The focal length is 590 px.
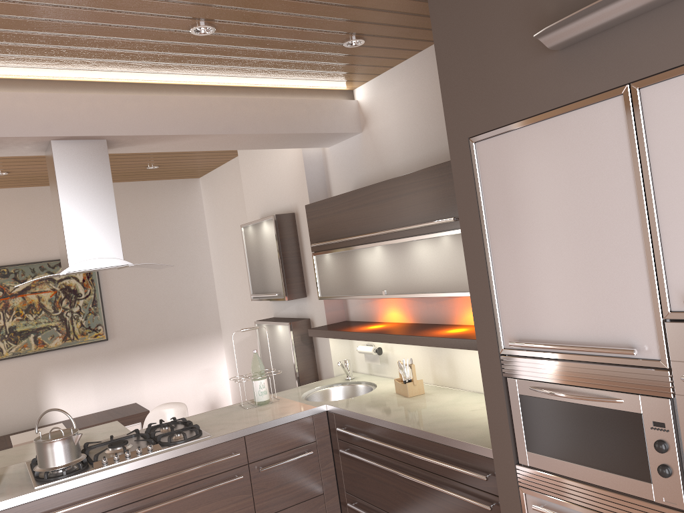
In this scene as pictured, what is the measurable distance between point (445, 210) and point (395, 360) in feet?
4.29

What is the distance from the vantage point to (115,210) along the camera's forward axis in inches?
114

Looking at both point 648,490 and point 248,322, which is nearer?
point 648,490

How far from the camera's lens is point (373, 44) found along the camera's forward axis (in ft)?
9.46

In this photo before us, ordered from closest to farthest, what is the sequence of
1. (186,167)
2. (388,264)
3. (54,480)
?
(54,480), (388,264), (186,167)

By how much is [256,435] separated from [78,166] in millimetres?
1587

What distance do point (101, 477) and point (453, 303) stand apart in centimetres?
188

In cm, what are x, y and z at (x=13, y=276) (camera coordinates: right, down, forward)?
(-285, 17, 514)

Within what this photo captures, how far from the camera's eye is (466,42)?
2.03 meters

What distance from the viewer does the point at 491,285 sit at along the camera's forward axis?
6.79 ft

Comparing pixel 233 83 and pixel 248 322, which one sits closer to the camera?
pixel 233 83

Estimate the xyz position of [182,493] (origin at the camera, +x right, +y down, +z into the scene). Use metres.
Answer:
(-0.76, 1.13, 2.81)

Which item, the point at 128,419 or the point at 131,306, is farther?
the point at 131,306

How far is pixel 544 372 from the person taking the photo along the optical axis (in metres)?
1.92

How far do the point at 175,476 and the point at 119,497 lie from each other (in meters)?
0.25

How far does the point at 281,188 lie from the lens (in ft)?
14.0

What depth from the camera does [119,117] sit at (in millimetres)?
2863

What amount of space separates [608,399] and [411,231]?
1.32 metres

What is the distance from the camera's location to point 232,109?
3181 millimetres

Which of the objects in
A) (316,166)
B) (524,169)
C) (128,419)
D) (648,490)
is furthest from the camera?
(128,419)

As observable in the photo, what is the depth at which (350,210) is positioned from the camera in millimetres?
3267

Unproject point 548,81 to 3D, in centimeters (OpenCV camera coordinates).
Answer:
(62, -52, 177)

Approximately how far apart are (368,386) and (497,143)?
2.06 m
